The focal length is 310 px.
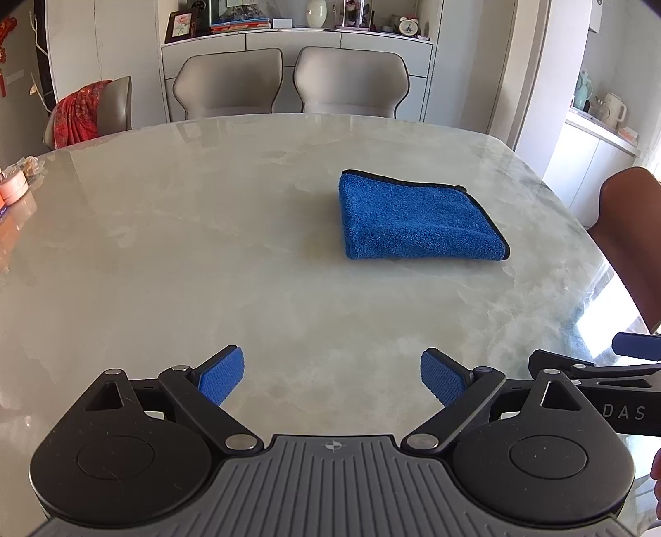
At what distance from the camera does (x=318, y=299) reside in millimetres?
305

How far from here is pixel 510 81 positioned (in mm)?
1137

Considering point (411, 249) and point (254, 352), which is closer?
point (254, 352)

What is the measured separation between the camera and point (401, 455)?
58mm

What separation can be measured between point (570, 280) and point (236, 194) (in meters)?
0.495

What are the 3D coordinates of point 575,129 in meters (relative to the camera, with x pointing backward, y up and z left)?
(-1.271, 0.926, -1.451)

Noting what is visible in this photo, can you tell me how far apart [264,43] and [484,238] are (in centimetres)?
137.1

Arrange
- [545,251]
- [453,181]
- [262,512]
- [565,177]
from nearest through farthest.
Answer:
[262,512], [545,251], [453,181], [565,177]

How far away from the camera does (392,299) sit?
309 mm

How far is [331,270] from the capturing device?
33.2 centimetres

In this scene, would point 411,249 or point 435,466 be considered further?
point 411,249

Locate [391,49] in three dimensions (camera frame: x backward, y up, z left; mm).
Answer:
(-1141, 1094, -273)

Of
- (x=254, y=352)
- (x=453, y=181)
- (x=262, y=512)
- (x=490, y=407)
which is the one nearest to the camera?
(x=262, y=512)

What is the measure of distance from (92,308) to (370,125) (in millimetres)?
651

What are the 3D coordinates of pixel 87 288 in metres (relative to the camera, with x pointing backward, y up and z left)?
(-0.297, -0.005, 0.300)

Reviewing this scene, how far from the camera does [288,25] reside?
3.781 feet

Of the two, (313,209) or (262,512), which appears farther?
(313,209)

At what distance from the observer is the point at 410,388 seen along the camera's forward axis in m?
0.246

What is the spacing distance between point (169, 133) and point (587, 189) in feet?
7.868

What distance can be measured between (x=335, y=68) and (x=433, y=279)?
3.781ft

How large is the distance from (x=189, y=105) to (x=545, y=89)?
1603mm

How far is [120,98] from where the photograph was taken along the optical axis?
2.698 ft

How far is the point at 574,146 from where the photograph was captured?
1.358 m
